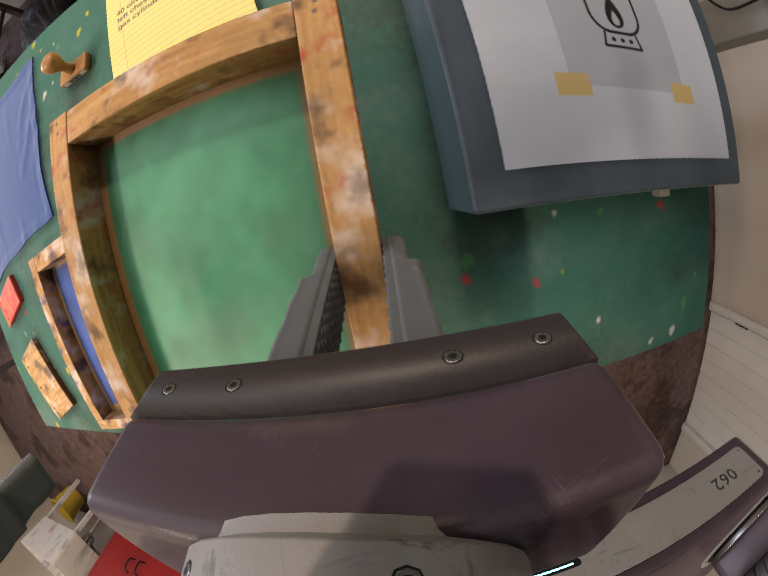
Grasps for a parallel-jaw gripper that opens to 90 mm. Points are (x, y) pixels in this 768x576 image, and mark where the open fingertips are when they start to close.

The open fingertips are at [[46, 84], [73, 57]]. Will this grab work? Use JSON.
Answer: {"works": true}

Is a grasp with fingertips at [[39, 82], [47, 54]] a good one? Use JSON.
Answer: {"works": false, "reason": "misses"}

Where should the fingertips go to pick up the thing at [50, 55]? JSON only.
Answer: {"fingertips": [[45, 77], [74, 50]]}

